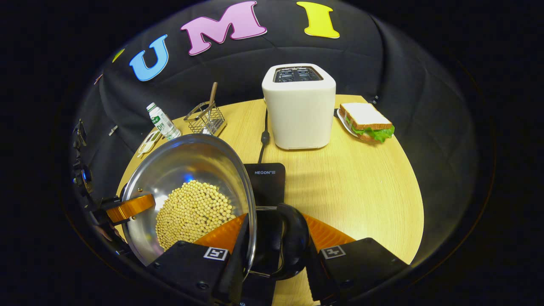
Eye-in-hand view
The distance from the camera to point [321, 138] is 25cm.
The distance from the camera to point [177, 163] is 20cm.
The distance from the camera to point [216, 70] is 47cm.
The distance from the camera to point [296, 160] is 27cm.
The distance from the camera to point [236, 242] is 7cm.
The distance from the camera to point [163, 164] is 19cm.
